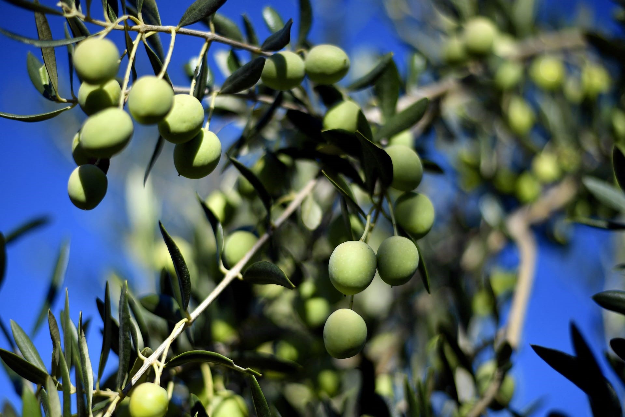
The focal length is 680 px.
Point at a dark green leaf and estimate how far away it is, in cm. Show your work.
Pixel: (207, 359)
Endpoints: (172, 357), (260, 374)
Span in the image = √((260 − 172)² + (374 − 357)²) = 90 px
Real span ≈ 3.7 cm
Distance from the camera = focal length × real span / span in the image = 680 × 3.7 / 90 = 28.0 cm
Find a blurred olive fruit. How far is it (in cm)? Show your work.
Pixel: (352, 267)
Endpoints: (344, 294), (359, 240)
Span in the image = √((359 − 344)² + (294 − 240)²) = 56 px
Real span ≈ 2.3 cm
Distance from the camera = focal length × real span / span in the image = 680 × 2.3 / 56 = 27.9 cm
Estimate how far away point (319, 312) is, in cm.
38.1
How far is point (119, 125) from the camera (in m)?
0.261
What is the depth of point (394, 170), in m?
0.317
